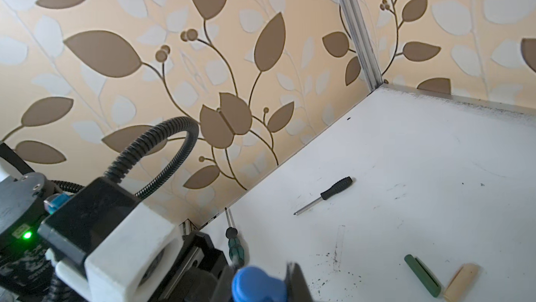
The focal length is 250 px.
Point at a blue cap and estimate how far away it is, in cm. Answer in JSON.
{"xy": [259, 290], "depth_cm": 7.7}
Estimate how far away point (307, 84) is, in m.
0.786
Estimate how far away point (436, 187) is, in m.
0.451
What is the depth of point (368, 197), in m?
0.510
